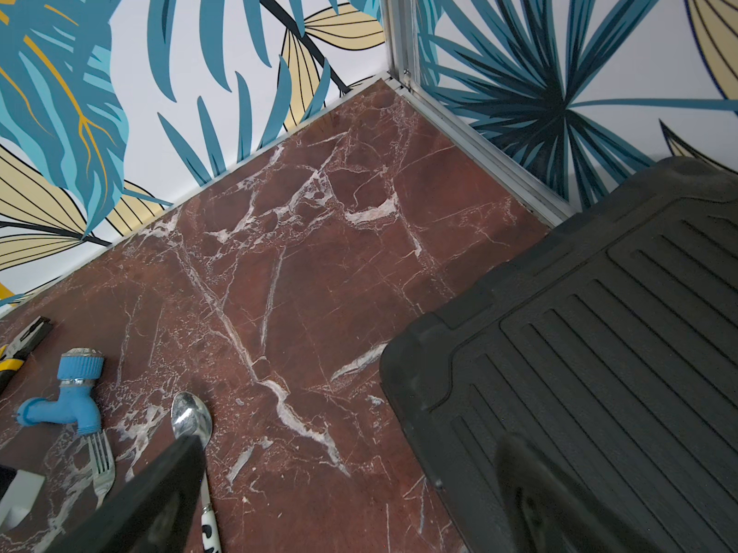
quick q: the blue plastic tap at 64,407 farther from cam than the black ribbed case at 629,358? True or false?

true

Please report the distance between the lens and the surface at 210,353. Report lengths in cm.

32.6 centimeters

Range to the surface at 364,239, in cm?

35.1 centimeters

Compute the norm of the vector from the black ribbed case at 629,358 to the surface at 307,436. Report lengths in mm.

239 millimeters

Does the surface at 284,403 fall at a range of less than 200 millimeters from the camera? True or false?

false

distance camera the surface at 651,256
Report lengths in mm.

211 millimeters

